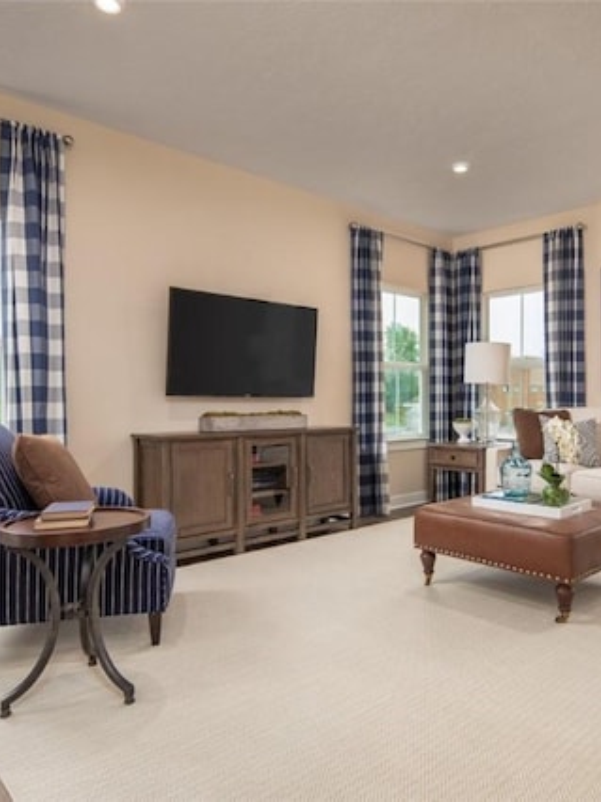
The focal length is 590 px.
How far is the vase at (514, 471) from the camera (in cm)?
352.5
